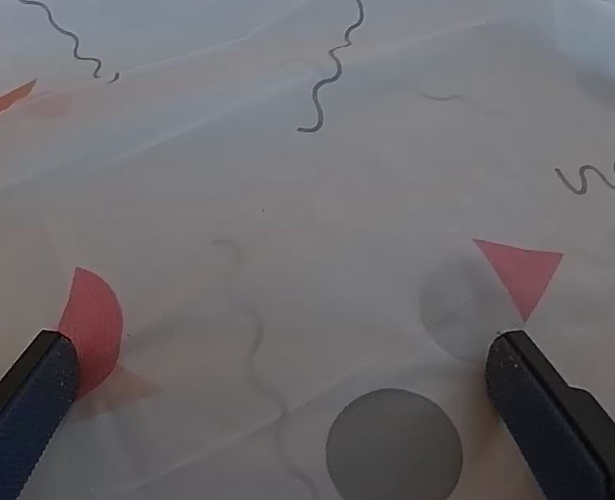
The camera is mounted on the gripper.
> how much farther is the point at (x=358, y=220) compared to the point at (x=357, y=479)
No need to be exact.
40 mm
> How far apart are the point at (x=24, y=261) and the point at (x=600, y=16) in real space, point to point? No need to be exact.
236 mm
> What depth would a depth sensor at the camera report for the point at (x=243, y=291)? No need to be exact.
124 mm
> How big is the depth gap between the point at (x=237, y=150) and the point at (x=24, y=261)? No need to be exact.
25 mm
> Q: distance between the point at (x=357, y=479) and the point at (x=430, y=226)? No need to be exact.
72 mm
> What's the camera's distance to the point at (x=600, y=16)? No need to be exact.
169 mm
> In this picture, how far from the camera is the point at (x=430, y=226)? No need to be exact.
137 mm
